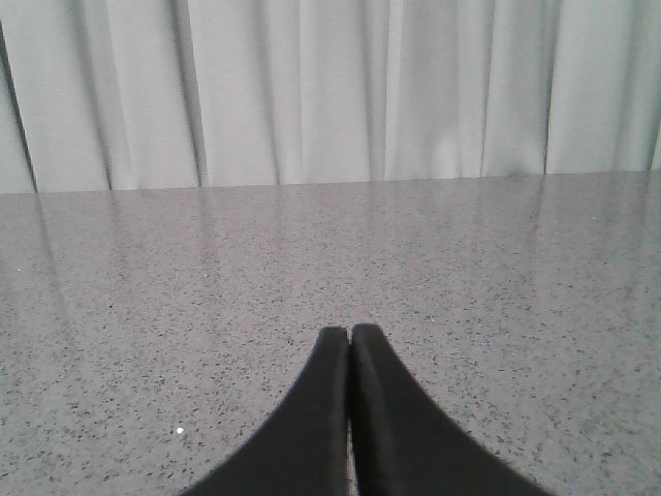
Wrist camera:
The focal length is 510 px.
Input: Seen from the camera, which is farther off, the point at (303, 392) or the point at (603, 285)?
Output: point at (603, 285)
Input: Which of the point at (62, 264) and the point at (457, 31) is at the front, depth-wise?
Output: point at (62, 264)
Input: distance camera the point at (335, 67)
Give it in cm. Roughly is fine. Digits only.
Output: 70
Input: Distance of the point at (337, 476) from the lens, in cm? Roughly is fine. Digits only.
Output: 6
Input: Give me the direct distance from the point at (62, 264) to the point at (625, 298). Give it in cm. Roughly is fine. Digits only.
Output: 49
